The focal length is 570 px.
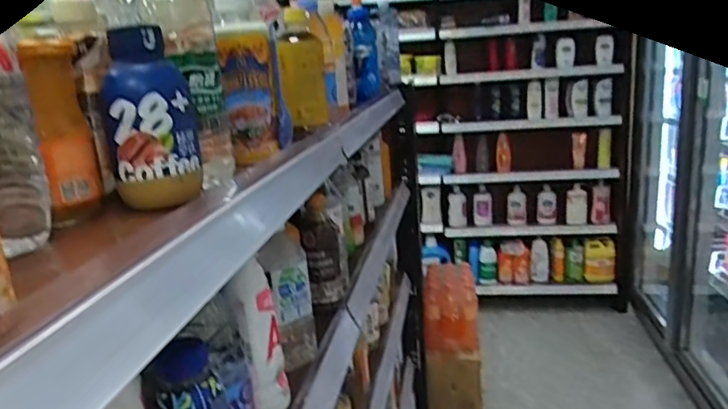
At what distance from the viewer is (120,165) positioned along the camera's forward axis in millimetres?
427

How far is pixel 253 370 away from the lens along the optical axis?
1.951 feet

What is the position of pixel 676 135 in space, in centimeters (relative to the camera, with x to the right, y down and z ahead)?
(139.1, -30.6, 253.1)

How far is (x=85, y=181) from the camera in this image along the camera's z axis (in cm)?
42.1

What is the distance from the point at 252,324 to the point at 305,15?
0.48 meters

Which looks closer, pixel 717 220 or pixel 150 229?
pixel 150 229

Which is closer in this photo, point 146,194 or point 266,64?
point 146,194

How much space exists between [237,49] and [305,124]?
217 mm

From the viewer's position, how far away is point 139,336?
296mm

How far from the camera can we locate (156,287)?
0.33 meters

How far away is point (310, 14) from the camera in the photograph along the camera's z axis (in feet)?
2.83

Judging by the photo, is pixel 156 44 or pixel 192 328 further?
pixel 192 328

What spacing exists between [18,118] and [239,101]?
257mm

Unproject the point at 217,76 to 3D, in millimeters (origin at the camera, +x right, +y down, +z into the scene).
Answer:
(-127, -111, 491)

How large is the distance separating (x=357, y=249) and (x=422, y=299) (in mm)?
1011

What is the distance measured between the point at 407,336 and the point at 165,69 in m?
1.73

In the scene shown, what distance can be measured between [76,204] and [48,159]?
0.123 ft

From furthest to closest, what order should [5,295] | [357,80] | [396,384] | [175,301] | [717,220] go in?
1. [717,220]
2. [396,384]
3. [357,80]
4. [175,301]
5. [5,295]

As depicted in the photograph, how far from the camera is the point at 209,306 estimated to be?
543 millimetres

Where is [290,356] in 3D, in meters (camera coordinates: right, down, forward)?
(-0.097, 0.201, 0.753)

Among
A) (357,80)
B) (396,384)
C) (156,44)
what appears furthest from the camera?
(396,384)

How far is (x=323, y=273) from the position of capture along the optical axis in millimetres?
851

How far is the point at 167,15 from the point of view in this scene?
18.67 inches
